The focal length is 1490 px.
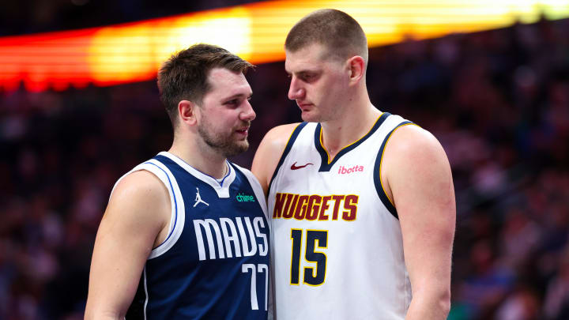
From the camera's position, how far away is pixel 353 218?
21.8 feet

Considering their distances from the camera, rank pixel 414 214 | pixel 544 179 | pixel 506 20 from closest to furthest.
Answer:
pixel 414 214 → pixel 544 179 → pixel 506 20

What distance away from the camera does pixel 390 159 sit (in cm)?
653

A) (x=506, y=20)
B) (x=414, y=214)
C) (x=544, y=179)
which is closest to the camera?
(x=414, y=214)

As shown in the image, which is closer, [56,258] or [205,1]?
[56,258]

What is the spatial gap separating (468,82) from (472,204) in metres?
3.19

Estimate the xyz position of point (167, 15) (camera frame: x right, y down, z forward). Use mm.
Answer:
(-1991, -2471, 25469)

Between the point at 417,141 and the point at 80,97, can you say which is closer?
the point at 417,141

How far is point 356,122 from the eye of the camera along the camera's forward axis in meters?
7.04

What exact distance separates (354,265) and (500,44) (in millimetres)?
15694

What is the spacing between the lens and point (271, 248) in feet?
23.8

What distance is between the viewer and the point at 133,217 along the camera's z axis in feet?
20.5

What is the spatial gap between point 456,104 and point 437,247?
15.3 m

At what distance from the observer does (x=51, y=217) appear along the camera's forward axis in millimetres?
21391

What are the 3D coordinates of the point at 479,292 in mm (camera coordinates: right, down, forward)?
(2067, 1409, 15820)

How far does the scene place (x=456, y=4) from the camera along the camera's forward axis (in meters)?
22.8

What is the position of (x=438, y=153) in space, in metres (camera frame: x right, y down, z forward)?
(0.66, -0.03, 6.41)

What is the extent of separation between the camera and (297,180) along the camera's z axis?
7.23m

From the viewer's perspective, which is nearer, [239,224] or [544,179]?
[239,224]

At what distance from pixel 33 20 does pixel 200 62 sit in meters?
20.3

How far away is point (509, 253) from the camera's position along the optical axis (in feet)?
53.4

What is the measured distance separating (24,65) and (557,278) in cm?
1244

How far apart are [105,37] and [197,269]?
746 inches
